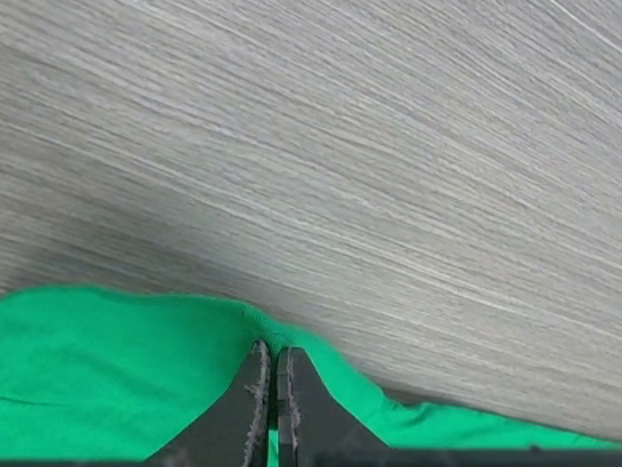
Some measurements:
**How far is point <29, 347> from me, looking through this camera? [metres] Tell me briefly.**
It's roughly 0.246 meters from the lens.

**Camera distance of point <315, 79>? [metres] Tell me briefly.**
I'd say 0.295 meters.

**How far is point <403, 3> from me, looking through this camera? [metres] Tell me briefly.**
That's 0.313 meters.

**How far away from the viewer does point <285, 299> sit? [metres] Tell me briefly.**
The camera is 0.301 meters from point <285, 299>.

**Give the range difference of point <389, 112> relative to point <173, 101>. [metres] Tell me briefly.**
0.052 meters farther.

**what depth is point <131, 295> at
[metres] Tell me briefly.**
Estimated at 0.265 meters.

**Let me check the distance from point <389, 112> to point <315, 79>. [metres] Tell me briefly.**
Looks like 0.044 meters.

